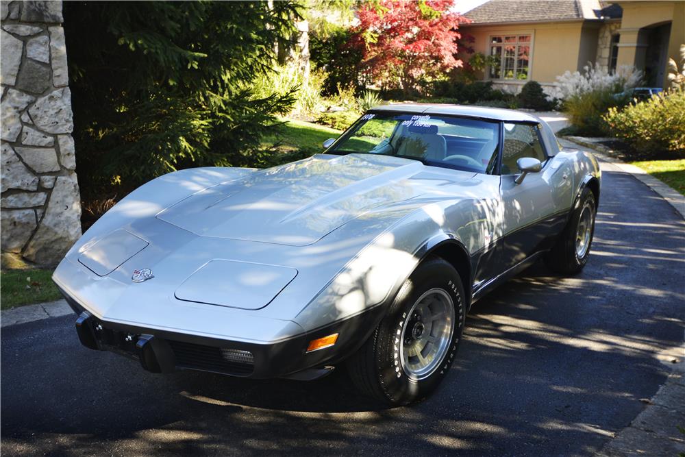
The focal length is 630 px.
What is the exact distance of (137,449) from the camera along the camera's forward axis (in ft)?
9.82

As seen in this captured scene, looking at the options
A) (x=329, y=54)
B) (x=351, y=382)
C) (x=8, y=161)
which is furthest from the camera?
(x=329, y=54)

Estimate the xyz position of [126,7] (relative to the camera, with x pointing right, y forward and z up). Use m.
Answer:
(-2.08, 6.09, 2.13)

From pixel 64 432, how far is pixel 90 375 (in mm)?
656

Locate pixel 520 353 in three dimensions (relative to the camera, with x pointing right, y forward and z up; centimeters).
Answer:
(118, 420, -83)

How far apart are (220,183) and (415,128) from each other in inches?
62.0

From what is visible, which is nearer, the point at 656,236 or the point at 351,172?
the point at 351,172

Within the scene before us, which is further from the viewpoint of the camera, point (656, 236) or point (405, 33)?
point (405, 33)

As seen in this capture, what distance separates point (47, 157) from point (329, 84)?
764 inches

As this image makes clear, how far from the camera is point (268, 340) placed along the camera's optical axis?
8.73 ft

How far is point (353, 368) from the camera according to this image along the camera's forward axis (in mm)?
3182

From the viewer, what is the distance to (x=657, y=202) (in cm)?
920

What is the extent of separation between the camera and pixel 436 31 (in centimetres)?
2548

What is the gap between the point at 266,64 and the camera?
26.2 ft

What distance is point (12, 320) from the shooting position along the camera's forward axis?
14.8ft

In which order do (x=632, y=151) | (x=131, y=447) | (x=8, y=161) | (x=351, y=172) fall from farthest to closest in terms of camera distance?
1. (x=632, y=151)
2. (x=8, y=161)
3. (x=351, y=172)
4. (x=131, y=447)

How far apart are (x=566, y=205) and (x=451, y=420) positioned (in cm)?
270

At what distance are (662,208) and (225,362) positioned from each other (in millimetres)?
7811

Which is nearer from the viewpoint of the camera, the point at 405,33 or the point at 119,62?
the point at 119,62

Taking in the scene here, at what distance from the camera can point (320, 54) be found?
24.2m

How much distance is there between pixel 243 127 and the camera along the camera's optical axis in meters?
7.42

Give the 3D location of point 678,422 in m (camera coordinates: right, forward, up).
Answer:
(1.79, 3.36, -1.03)

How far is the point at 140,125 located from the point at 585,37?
2363 centimetres
